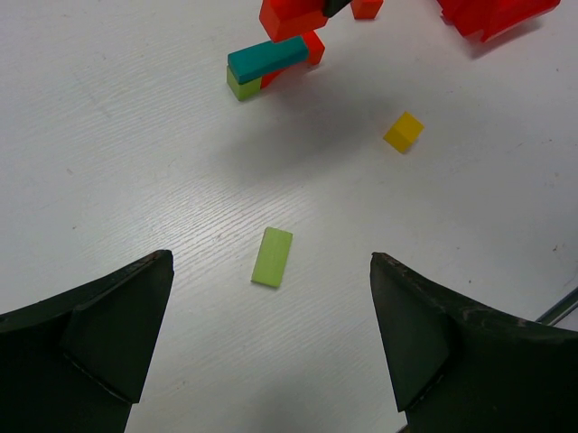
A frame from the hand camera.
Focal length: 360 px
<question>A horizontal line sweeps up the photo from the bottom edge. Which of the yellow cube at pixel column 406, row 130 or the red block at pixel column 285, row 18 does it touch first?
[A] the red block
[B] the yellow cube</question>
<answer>B</answer>
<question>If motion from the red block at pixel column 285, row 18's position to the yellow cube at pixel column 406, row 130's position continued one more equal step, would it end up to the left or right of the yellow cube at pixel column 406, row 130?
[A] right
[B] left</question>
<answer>A</answer>
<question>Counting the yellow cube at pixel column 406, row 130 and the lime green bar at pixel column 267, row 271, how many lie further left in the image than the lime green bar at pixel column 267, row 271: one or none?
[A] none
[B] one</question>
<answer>A</answer>
